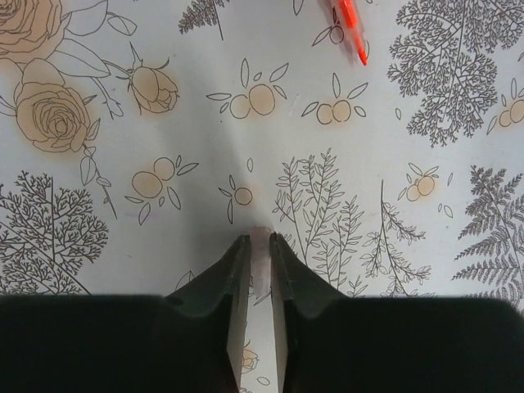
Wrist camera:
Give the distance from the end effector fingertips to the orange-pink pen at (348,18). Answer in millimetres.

approx. 102 millimetres

